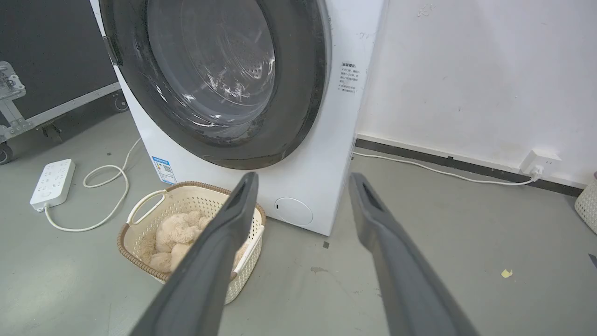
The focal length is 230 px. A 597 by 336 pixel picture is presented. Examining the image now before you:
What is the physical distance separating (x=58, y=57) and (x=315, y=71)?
1161mm

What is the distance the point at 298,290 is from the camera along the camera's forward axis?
56.1 centimetres

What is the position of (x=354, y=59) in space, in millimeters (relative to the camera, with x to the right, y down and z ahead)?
(89, -166, 357)

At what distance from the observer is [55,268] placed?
56.6cm

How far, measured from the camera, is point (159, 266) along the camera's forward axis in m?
0.517

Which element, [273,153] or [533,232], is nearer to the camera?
[273,153]

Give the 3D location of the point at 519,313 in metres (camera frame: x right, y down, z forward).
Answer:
(0.545, 0.364, 0.526)

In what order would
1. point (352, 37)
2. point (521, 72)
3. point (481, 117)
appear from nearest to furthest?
point (352, 37) < point (521, 72) < point (481, 117)

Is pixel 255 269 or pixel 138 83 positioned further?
pixel 255 269

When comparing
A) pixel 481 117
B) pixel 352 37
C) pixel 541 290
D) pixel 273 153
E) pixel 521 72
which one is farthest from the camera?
pixel 481 117

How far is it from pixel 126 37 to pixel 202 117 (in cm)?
21.7

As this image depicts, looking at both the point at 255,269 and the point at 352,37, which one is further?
the point at 255,269

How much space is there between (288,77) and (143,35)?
0.347 m

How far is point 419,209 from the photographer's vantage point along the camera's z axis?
781mm

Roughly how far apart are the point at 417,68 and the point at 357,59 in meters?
0.566

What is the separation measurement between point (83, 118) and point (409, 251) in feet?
5.424

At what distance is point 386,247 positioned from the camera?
0.239 feet

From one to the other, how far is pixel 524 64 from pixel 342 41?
29.01 inches

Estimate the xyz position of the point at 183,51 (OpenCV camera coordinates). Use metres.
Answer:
(-0.263, -0.262, 0.517)

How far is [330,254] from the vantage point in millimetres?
643

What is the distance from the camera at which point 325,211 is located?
58.8 cm

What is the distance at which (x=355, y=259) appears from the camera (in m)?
0.632

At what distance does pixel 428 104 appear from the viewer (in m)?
0.841
